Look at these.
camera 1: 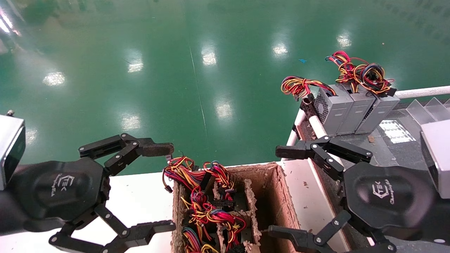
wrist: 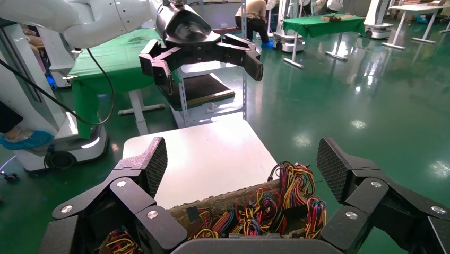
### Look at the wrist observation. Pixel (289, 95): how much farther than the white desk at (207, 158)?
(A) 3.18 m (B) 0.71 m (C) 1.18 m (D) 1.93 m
(D)

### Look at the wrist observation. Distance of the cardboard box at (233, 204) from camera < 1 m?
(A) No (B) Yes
(B)

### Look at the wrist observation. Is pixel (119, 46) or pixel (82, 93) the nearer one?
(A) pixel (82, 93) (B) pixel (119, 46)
(A)

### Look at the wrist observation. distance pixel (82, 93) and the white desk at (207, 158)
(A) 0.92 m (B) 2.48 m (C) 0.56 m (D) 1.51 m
(A)

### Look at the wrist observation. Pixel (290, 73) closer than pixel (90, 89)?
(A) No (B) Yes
(A)

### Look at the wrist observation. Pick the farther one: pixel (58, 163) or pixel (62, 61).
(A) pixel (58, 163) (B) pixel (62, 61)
(B)

